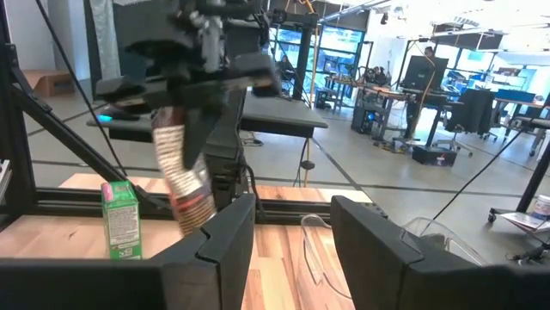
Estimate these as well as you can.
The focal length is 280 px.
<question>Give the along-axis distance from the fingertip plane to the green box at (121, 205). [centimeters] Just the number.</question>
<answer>23.0</answer>
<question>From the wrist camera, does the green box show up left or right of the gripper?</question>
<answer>left</answer>
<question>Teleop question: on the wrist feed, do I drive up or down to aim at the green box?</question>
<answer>down</answer>
